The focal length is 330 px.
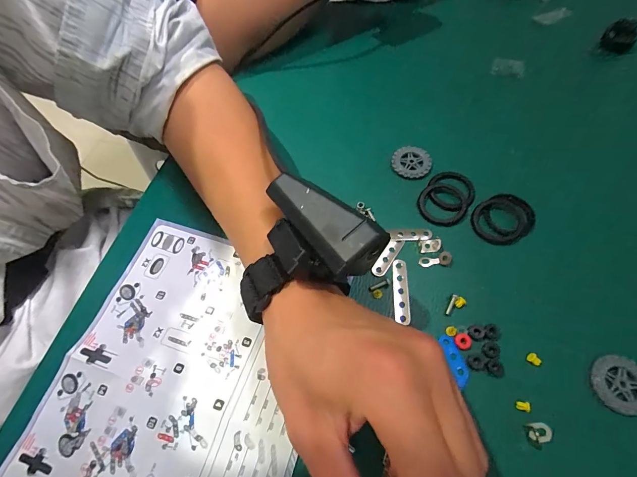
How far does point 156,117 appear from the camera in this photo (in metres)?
0.258

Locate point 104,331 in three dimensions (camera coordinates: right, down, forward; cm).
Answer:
(-15.2, 6.6, 23.7)

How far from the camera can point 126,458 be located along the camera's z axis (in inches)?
7.85

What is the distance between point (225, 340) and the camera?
230mm

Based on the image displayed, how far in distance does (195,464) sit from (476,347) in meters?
0.190

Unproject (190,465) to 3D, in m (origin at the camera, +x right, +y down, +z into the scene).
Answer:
(-0.076, 0.134, 0.198)

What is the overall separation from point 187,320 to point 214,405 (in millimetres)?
62

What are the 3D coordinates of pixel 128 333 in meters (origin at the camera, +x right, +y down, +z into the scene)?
(-0.134, 0.067, 0.236)

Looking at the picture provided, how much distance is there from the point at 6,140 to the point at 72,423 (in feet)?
0.717

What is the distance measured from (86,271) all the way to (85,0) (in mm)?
233

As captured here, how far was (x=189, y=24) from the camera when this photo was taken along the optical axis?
0.253 meters

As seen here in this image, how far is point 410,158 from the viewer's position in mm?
295

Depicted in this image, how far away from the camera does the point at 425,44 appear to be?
1.247 feet

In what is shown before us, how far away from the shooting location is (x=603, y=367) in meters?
0.214

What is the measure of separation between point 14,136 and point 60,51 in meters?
0.094

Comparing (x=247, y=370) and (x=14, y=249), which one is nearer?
(x=247, y=370)

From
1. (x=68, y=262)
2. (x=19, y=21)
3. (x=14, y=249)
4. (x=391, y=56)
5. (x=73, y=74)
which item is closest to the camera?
(x=19, y=21)

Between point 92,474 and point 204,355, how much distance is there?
0.088 meters

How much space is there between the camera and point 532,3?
0.393m

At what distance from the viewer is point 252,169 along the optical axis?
231 millimetres

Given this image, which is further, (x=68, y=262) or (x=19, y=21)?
(x=68, y=262)

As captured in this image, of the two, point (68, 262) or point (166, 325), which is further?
point (68, 262)

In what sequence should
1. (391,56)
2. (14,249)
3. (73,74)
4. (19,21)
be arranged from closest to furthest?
1. (19,21)
2. (73,74)
3. (14,249)
4. (391,56)
